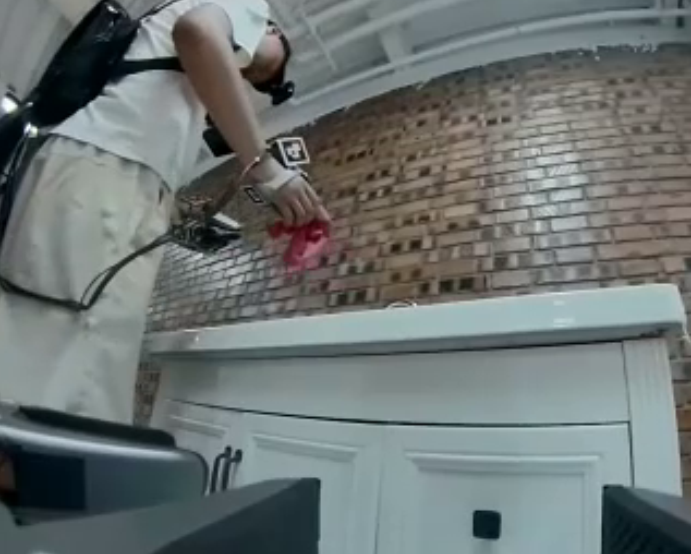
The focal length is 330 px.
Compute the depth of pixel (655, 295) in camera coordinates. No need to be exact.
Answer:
24 centimetres
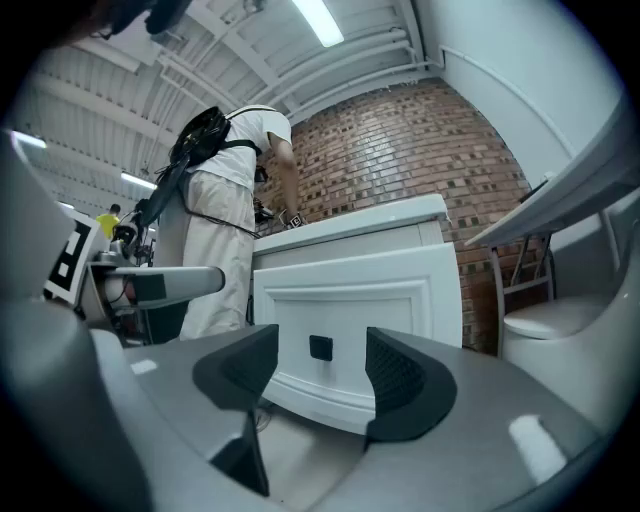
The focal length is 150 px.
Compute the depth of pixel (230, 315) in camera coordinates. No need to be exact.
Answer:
39 centimetres
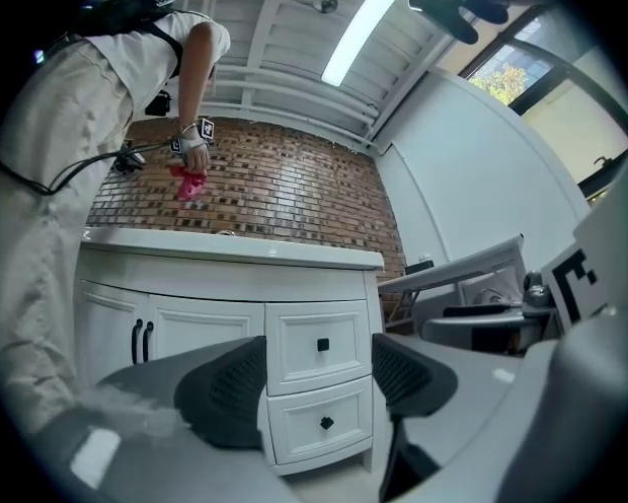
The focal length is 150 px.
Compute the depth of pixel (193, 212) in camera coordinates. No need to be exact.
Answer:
78 centimetres
